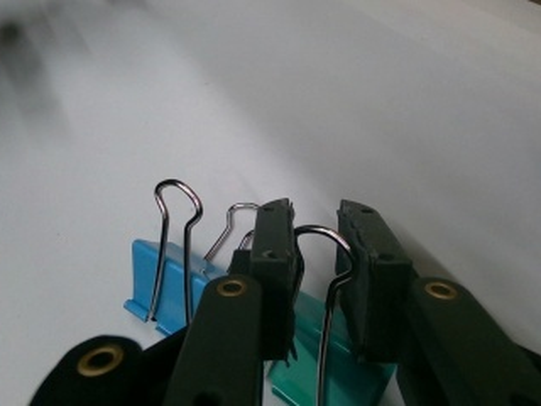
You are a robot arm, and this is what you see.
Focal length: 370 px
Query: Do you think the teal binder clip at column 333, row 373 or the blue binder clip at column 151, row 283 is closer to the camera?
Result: teal binder clip
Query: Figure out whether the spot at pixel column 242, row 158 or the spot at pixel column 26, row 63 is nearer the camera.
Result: spot at pixel column 242, row 158
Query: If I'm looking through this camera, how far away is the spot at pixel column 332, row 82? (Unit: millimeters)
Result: 164
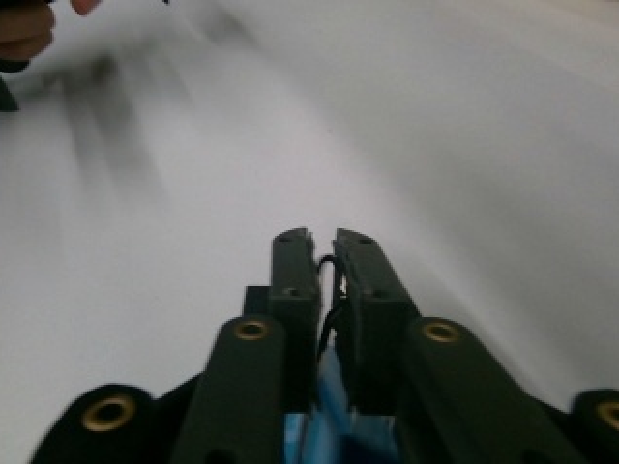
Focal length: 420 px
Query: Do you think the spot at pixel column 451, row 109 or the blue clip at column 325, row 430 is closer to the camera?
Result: blue clip at column 325, row 430
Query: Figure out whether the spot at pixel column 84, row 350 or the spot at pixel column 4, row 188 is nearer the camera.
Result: spot at pixel column 84, row 350
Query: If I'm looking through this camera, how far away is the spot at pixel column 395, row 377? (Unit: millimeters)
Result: 78
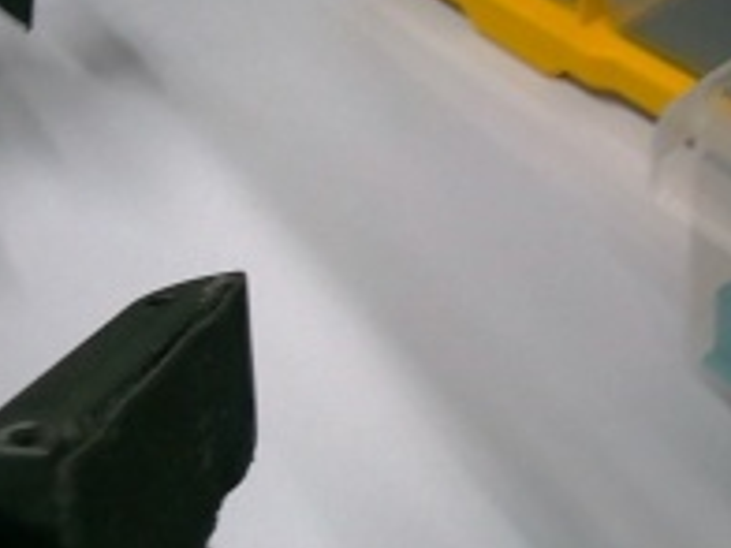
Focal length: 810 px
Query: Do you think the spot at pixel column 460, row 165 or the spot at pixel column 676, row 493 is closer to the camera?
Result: spot at pixel column 676, row 493
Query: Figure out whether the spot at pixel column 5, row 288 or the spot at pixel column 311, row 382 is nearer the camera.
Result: spot at pixel column 311, row 382
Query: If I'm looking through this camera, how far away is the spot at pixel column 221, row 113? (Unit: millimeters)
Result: 338
